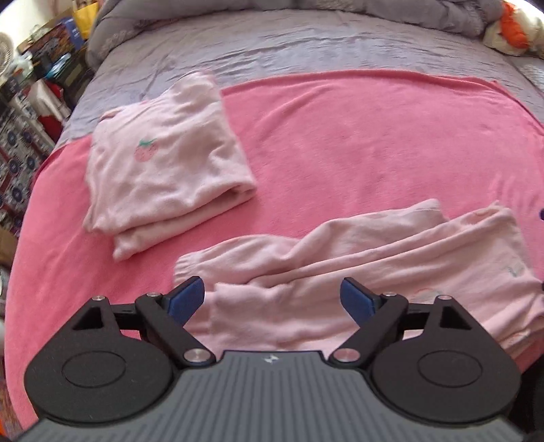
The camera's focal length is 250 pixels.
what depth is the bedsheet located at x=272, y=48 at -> 46.4 centimeters
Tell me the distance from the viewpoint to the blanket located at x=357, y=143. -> 30.5 centimeters
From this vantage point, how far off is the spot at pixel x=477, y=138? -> 31.6 centimeters
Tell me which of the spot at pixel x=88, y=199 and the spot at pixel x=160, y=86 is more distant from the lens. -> The spot at pixel x=160, y=86
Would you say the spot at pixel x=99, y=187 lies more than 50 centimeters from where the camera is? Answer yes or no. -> No
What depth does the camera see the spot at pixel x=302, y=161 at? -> 29.3 centimeters
